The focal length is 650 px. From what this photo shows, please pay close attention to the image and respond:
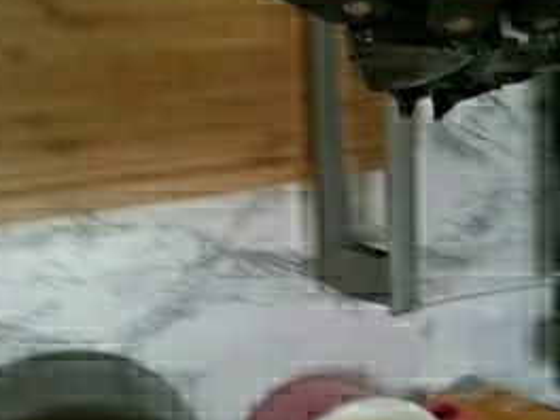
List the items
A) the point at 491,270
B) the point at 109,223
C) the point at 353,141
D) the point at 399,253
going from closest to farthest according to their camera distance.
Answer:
1. the point at 399,253
2. the point at 109,223
3. the point at 353,141
4. the point at 491,270

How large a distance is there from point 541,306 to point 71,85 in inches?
13.52

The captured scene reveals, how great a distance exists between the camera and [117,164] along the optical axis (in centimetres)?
35.6

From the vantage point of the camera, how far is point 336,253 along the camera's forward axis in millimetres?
367

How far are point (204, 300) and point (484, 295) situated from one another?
19.6 centimetres

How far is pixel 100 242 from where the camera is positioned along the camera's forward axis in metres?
0.37

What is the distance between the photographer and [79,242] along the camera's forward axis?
36.5 cm

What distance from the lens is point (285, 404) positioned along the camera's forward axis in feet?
1.24

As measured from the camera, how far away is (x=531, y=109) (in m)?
0.46

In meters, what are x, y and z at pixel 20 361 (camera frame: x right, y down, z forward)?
(-0.138, 0.081, 0.354)

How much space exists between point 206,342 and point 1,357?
0.358ft

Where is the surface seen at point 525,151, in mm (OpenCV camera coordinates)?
(174, -41, 459)

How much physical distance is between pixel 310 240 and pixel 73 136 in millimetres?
151

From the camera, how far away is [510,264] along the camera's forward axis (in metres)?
0.45

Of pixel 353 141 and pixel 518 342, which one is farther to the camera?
pixel 518 342

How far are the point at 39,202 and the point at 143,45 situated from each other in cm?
10.1

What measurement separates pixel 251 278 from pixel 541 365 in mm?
226

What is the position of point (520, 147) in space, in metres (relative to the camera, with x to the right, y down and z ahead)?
(0.171, -0.044, 0.459)

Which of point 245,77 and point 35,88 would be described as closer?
point 35,88

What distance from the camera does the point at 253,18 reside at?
0.38 metres

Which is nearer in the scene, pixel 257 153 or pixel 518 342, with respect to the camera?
pixel 257 153

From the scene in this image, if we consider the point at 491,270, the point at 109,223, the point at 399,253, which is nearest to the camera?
the point at 399,253

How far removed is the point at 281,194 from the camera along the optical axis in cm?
40.2
